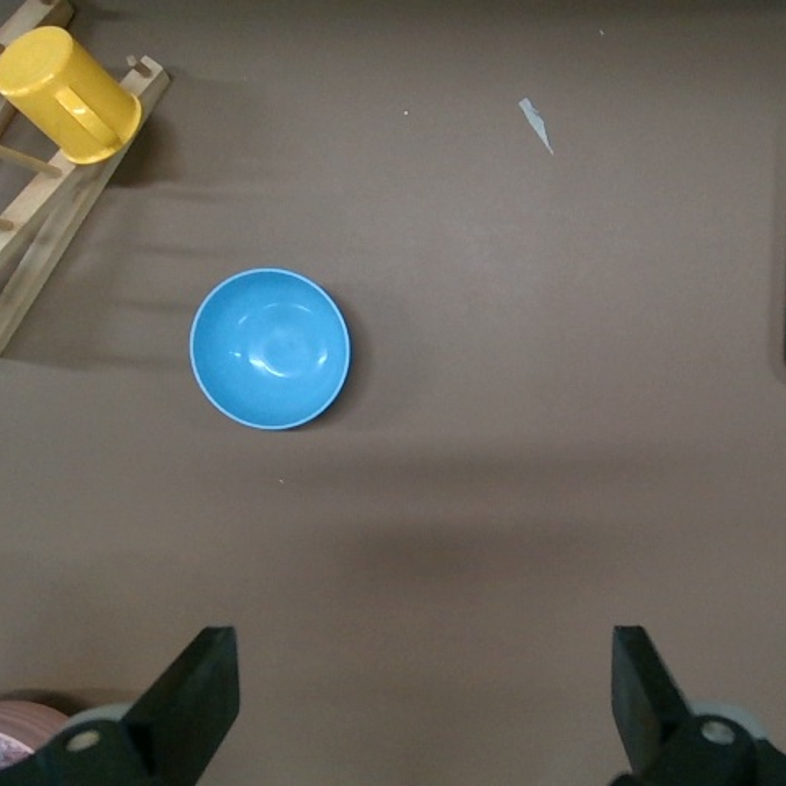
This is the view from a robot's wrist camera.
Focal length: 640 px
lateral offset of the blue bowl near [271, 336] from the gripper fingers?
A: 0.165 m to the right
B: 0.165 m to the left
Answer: B
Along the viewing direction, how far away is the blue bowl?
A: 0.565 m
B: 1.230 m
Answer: A
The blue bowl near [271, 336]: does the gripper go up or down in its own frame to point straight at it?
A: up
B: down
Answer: A
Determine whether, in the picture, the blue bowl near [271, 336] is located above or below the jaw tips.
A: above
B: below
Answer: A
